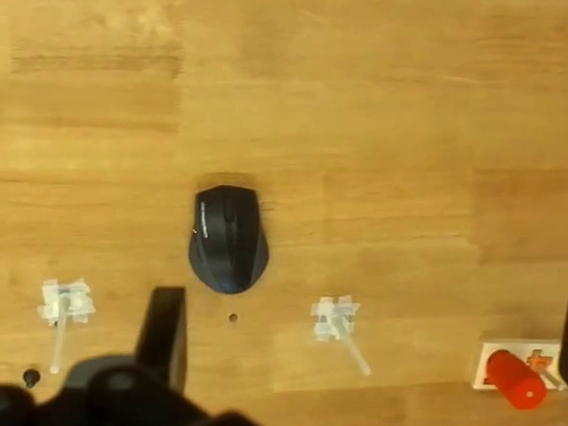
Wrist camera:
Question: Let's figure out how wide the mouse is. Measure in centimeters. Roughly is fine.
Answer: 7

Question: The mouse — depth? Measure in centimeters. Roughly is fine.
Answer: 60

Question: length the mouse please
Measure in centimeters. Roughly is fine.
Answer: 9

